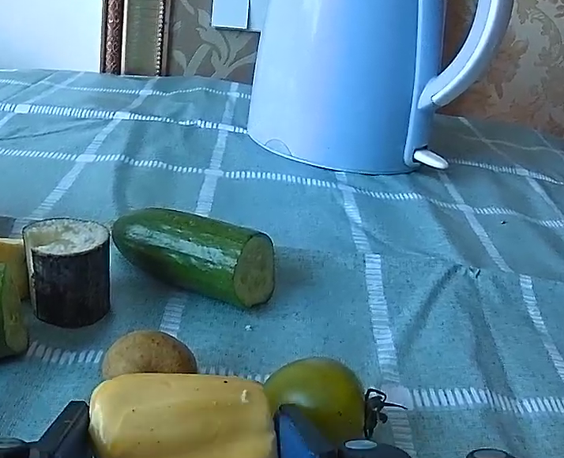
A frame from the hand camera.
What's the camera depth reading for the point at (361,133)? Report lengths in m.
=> 0.431 m
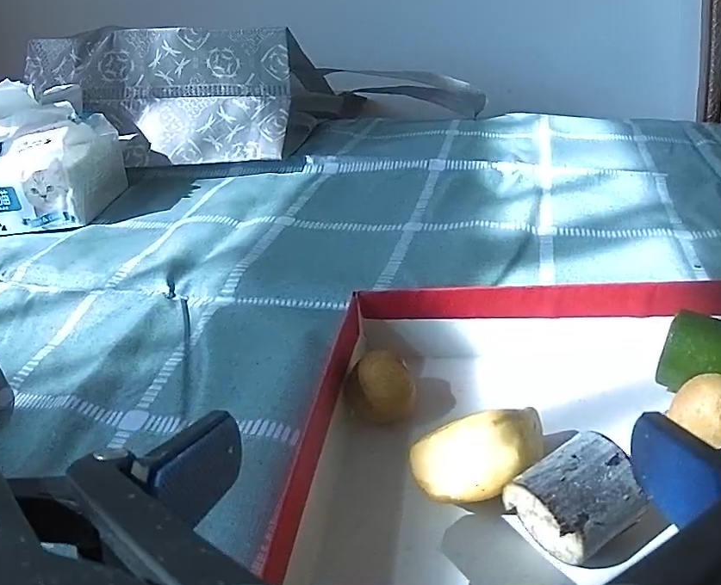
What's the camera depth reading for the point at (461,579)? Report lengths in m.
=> 0.188 m
